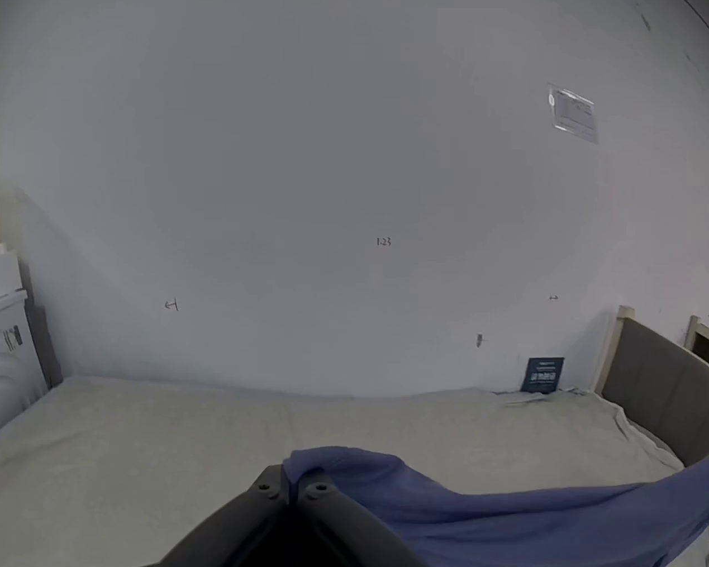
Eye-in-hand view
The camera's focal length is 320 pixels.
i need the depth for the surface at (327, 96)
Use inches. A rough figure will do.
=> 31 in.
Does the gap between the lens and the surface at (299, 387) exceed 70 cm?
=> Yes.
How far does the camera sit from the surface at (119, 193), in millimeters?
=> 788 mm.
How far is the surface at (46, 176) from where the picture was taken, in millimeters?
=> 733 mm.
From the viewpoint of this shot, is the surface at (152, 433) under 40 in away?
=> Yes.
